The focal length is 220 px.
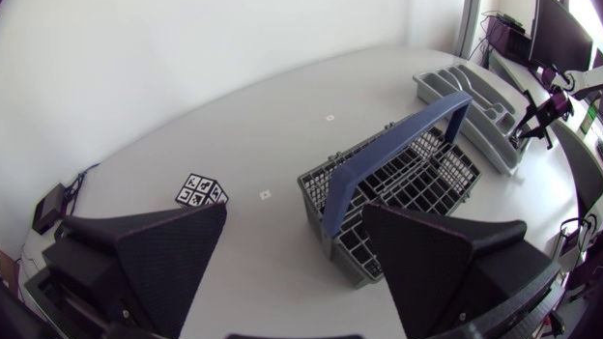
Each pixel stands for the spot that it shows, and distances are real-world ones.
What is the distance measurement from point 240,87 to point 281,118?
0.731ft

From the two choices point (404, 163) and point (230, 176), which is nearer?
point (404, 163)

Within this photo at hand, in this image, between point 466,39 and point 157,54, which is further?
point 466,39

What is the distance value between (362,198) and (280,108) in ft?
1.220

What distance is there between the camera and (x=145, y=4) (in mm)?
306

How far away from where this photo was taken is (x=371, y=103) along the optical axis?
515 mm

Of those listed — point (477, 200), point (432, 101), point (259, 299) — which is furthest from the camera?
point (432, 101)

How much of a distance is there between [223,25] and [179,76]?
187 millimetres

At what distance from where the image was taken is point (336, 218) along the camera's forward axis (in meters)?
0.180

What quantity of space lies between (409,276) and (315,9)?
708mm

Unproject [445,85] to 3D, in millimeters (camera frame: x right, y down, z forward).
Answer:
(394, -220, 472)

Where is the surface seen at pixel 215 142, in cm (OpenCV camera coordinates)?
(-20.3, -6.2, 48.4)

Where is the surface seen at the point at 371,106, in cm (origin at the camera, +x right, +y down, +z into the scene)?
(17.4, -15.3, 50.7)

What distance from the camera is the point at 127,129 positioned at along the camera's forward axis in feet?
1.658

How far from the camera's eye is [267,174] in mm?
415

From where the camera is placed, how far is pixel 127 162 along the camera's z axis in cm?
48.0

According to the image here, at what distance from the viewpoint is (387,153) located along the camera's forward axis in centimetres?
15.0

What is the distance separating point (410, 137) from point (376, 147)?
3.0 centimetres

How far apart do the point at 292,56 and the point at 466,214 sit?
641 mm

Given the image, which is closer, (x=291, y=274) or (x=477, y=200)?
(x=291, y=274)

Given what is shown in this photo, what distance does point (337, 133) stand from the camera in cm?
46.1

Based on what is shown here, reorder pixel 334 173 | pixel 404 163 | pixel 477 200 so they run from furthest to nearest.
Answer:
1. pixel 477 200
2. pixel 404 163
3. pixel 334 173

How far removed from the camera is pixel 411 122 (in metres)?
0.162
